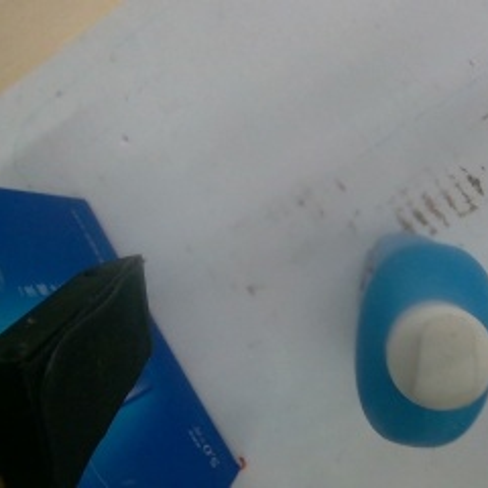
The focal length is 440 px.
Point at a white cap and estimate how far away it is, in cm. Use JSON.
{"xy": [440, 350], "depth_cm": 13.1}
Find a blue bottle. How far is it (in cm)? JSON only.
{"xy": [430, 316], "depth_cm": 13.4}
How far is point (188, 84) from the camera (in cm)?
34.1
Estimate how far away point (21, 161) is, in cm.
35.9
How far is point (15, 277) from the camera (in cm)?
23.8
